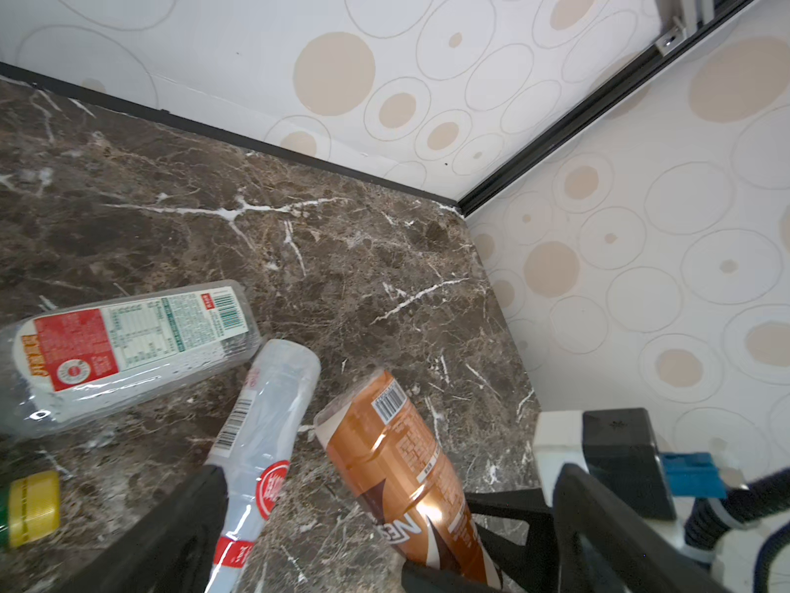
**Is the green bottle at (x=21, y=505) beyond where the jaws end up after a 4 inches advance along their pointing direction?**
no

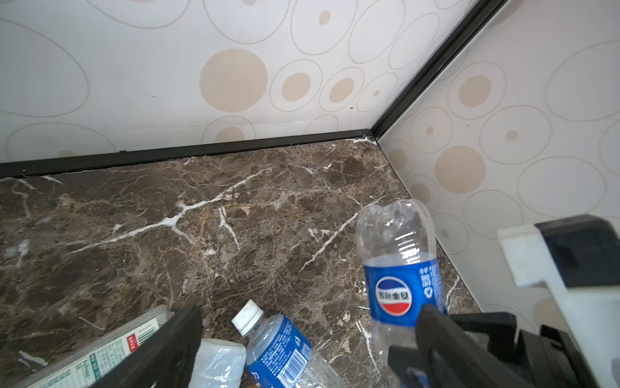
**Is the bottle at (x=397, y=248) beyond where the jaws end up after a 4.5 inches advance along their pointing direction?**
no

